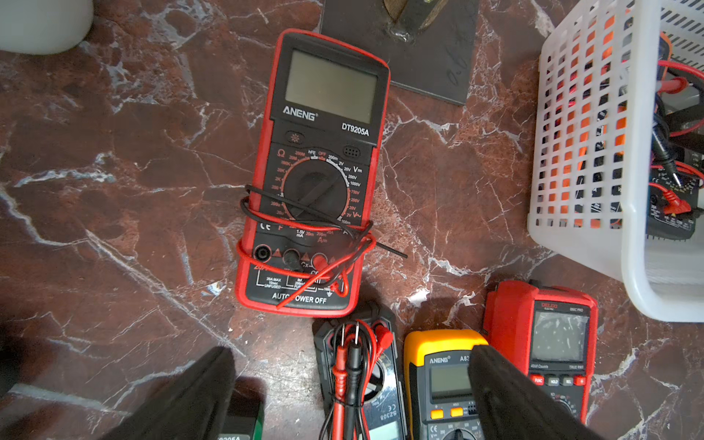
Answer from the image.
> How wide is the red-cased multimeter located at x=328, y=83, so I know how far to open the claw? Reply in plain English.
The red-cased multimeter located at x=328, y=83 measures 83mm across.
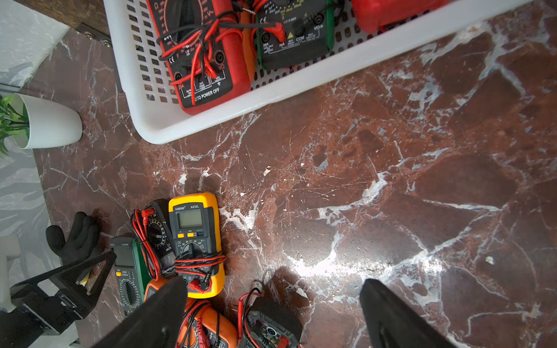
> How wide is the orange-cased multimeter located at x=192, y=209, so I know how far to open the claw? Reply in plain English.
The orange-cased multimeter located at x=192, y=209 measures 70mm across.
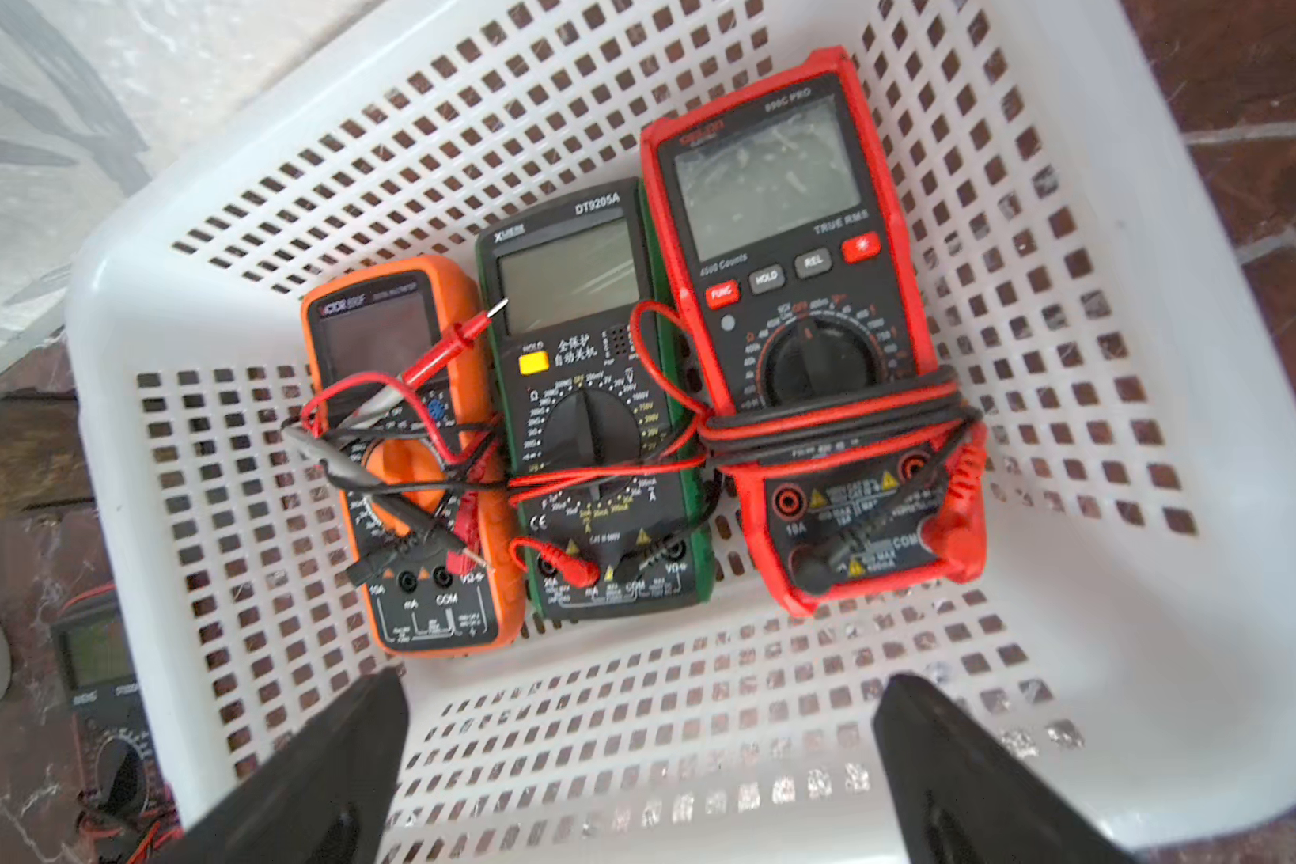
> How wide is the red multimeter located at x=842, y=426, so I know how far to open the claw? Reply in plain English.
The red multimeter located at x=842, y=426 measures 74mm across.
